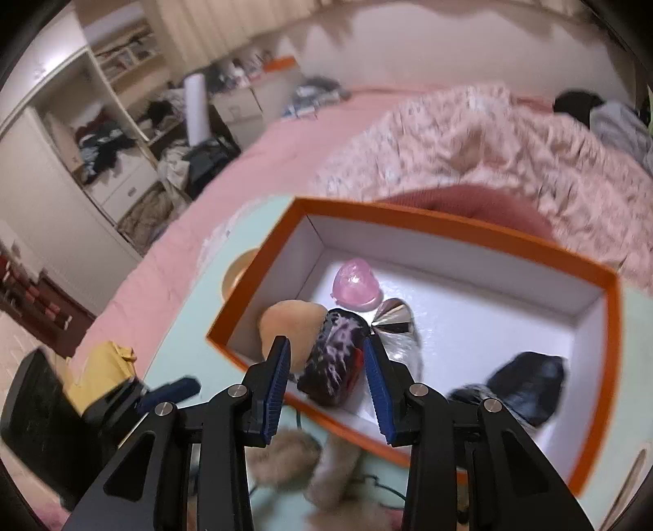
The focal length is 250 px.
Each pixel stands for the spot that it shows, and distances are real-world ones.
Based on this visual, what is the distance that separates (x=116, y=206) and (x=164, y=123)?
28.50 inches

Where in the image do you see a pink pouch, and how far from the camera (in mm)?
(354,285), 195 mm

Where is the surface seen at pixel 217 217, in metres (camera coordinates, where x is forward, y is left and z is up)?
(0.782, 0.369, 0.207)

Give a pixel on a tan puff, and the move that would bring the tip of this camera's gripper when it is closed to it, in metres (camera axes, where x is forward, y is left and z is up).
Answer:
[292, 327], offset (0.044, 0.025, 0.002)

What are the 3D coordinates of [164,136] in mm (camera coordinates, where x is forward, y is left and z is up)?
(1362, 1207, 1056)

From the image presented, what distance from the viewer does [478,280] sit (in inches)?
6.31

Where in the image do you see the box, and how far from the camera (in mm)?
[469,233], 134 mm

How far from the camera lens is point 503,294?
0.155 m

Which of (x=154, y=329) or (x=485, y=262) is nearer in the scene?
(x=485, y=262)

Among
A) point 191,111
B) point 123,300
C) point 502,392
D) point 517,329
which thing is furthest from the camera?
point 191,111

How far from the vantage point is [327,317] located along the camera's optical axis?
0.163 meters

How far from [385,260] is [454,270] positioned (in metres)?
0.060

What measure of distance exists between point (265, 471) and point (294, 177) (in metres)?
0.780

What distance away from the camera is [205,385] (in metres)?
0.214

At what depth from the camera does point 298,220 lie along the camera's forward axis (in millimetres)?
202

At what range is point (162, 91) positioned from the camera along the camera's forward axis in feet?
4.223

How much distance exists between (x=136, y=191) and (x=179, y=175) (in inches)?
17.35

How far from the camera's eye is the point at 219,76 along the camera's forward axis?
1312 millimetres

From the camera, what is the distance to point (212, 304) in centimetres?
26.6

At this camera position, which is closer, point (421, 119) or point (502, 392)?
point (502, 392)
